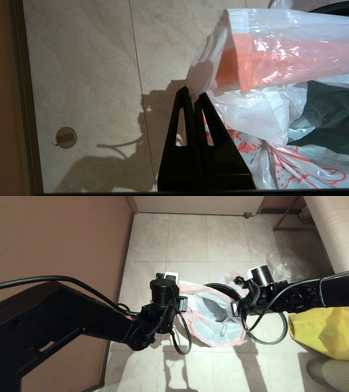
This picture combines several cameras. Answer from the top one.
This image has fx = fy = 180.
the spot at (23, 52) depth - 46.8 cm.
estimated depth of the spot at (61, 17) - 48.3 cm.
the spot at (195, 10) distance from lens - 46.8 cm.
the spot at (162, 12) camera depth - 47.2 cm.
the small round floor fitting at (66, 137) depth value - 47.3 cm.
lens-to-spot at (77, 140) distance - 47.4 cm.
